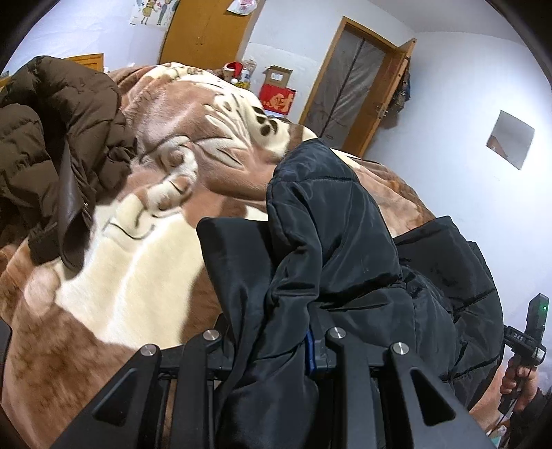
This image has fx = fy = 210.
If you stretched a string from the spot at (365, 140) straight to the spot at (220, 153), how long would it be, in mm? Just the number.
2047
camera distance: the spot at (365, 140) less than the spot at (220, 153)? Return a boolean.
False
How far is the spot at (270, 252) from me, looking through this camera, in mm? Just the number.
116
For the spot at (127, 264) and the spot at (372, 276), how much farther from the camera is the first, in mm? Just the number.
159
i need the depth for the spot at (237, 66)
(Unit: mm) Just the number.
1385
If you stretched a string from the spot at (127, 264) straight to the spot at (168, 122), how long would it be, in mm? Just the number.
346
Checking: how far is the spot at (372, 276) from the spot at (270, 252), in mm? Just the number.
72
